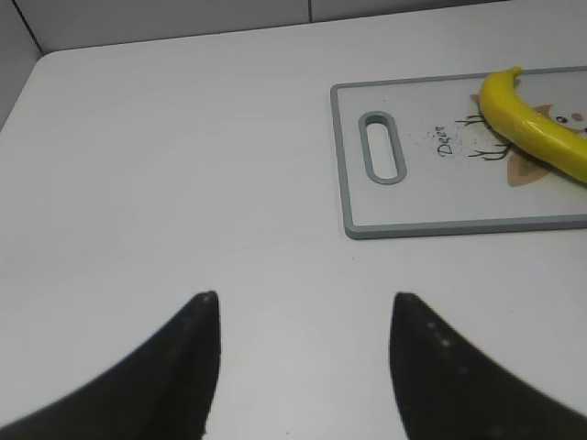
| d_depth(the banana near column 532, row 133, the spot at pixel column 316, row 375) | 0.10 m |
| camera depth of the spot at pixel column 13, row 187 | 0.49 m |
| nearer to lens (the spot at pixel column 476, row 306 / the board near column 341, row 165) | the spot at pixel column 476, row 306 |
| closest to lens, the spot at pixel column 182, row 290 or the spot at pixel column 134, row 171 | the spot at pixel column 182, row 290 |
